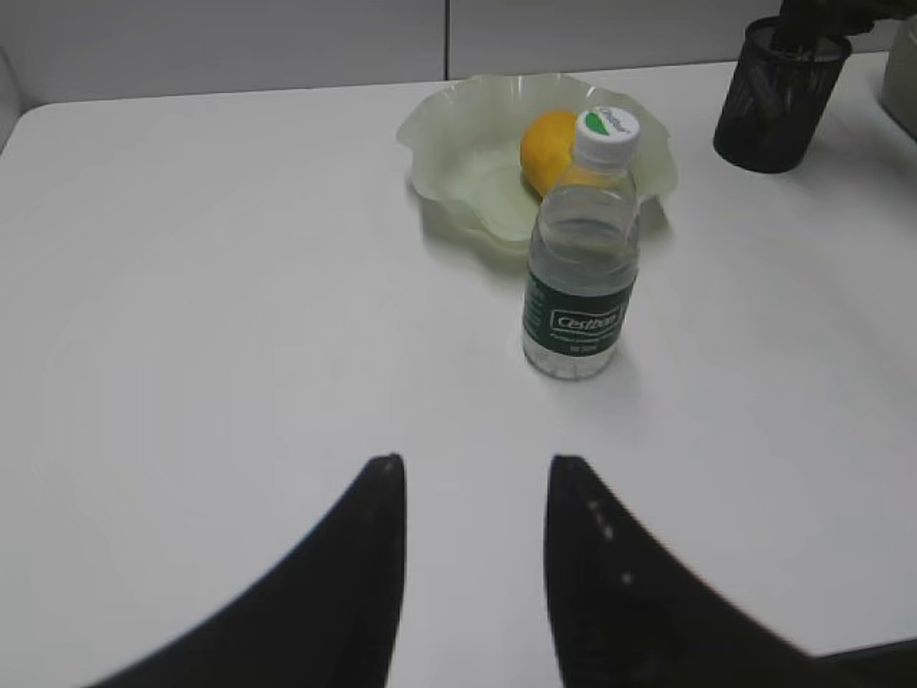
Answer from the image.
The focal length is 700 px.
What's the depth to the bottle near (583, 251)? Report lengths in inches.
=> Its depth is about 14.7 in.
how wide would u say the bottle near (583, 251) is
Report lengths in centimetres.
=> About 5.7 cm across.
